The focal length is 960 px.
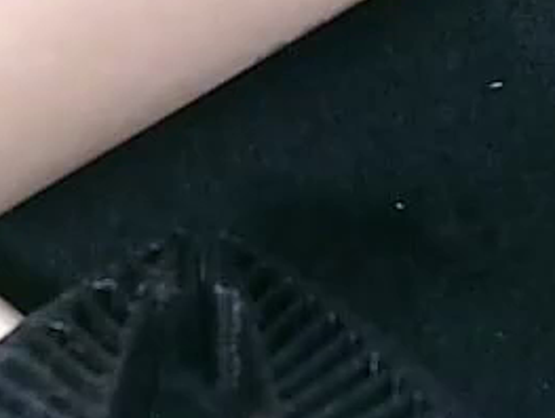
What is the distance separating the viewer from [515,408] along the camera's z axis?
0.486 ft

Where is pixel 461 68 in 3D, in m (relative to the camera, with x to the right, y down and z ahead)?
(0.027, -0.021, 0.142)

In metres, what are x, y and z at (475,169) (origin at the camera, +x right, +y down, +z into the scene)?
(0.029, -0.006, 0.142)

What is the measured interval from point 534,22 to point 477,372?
0.053 metres

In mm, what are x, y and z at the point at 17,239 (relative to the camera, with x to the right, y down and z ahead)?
(-39, 5, 145)

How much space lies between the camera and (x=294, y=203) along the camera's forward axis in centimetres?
14.5

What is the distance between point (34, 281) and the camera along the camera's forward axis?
0.145 m

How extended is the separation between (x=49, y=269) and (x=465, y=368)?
0.211ft

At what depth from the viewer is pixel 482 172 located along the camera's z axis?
0.142m

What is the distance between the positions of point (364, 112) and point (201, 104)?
2.5cm

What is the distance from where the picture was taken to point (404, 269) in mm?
146

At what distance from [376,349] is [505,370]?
4.2 cm

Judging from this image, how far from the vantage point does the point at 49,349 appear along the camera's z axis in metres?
0.109

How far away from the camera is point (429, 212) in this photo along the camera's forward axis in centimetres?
14.6

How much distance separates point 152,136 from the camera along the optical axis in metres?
0.144

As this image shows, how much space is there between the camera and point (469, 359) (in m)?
0.147
